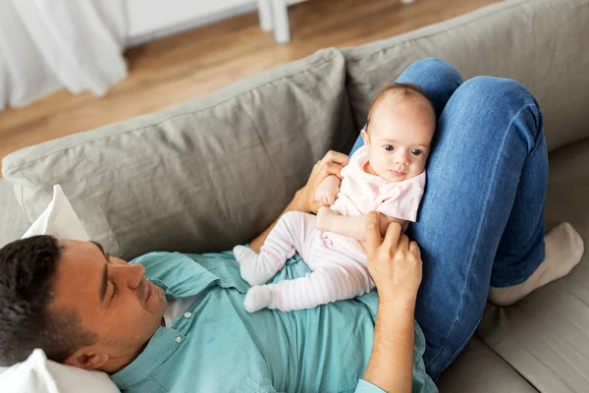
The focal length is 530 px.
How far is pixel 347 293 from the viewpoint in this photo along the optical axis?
1098mm

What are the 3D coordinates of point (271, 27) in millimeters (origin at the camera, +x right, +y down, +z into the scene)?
(-130, -957, 2977)

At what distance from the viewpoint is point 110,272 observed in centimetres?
96

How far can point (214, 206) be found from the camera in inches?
51.7

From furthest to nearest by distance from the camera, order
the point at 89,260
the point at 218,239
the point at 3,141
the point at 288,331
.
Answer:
the point at 3,141, the point at 218,239, the point at 288,331, the point at 89,260

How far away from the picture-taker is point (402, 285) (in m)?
1.02

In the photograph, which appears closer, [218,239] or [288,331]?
[288,331]

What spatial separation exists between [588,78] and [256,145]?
0.98 metres

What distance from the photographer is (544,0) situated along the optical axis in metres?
1.45

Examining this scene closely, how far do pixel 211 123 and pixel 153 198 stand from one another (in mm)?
229

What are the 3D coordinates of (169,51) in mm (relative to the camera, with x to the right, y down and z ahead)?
(-703, -814, 2959)

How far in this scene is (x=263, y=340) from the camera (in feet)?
3.44

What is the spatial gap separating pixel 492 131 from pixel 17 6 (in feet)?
7.70

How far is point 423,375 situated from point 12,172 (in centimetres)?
97

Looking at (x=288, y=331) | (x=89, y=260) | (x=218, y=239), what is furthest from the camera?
(x=218, y=239)

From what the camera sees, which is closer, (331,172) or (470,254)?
(470,254)

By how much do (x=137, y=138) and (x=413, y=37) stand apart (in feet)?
2.51

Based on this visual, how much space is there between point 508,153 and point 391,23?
83.1 inches

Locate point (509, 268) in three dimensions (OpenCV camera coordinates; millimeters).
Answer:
(505, 169, 1234)

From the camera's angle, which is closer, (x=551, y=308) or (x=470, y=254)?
(x=470, y=254)

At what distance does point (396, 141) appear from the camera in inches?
41.6

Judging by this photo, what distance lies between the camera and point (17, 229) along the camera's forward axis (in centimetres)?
128

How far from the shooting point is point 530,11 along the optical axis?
56.4 inches
